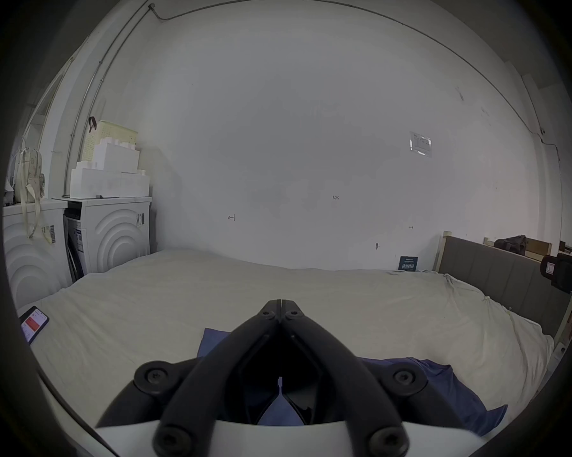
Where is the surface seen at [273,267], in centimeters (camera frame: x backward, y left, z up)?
(-108.9, 7.4, -24.1)

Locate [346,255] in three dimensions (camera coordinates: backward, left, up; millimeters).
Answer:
(-1156, -399, -180)

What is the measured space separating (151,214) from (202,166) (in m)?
0.57

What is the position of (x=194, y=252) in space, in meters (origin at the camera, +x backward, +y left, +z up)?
(-1.109, 0.614, -0.165)

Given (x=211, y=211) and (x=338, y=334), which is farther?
(x=211, y=211)

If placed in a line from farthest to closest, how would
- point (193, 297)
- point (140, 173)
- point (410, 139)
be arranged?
1. point (410, 139)
2. point (140, 173)
3. point (193, 297)

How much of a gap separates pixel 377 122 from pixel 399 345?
1.30m

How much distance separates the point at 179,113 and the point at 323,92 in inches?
42.27

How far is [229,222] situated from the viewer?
1143 millimetres

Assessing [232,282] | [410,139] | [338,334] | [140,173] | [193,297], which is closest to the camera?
[338,334]

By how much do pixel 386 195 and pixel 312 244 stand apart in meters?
0.61

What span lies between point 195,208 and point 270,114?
0.81 m

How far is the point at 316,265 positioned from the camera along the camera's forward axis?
1166mm

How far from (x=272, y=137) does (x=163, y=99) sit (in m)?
1.05

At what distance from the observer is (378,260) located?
1.16m

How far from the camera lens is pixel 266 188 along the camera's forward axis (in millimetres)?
1108

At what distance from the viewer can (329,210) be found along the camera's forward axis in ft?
3.67

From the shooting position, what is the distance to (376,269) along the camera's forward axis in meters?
1.15

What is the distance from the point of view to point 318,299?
2.371 feet

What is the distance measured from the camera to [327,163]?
42.47 inches

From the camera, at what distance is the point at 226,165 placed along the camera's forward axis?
1.09 metres

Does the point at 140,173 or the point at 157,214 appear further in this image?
the point at 157,214

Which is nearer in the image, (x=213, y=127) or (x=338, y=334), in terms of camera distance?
(x=338, y=334)
